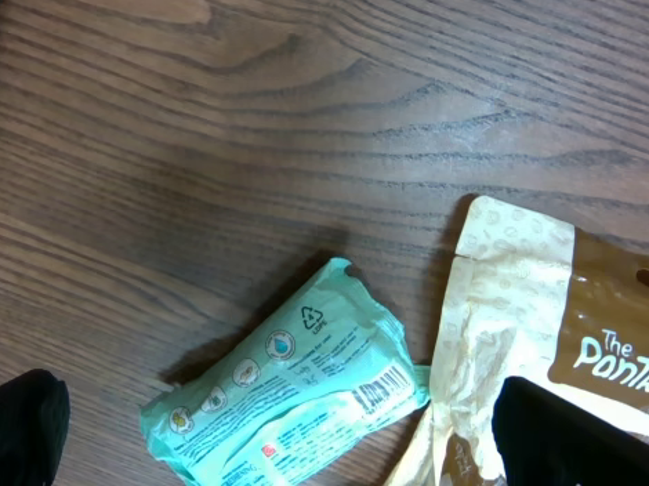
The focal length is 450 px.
> Is the teal packet at (x=318, y=381) on the gripper's line, within 50 mm? Yes or no?
No
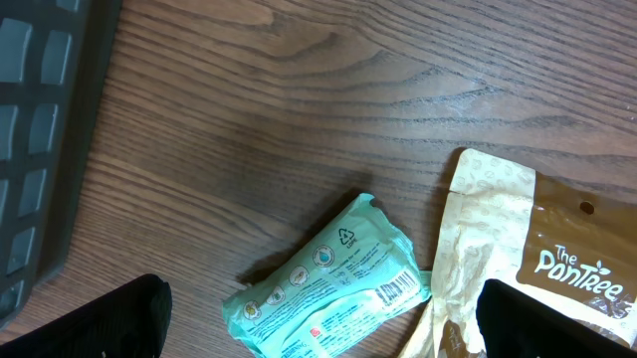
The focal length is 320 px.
> Is the snack bag at (x=350, y=281) on the gripper's line, within 30 mm? Yes or no?
No
